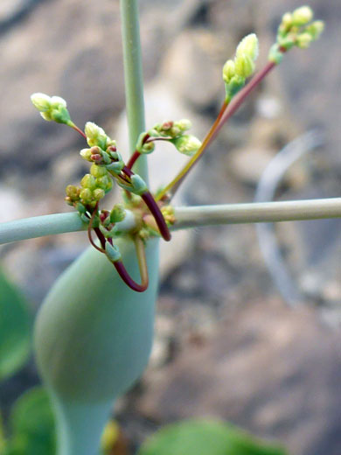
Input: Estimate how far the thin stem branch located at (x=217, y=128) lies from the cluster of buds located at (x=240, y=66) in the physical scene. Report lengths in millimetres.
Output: 8 millimetres
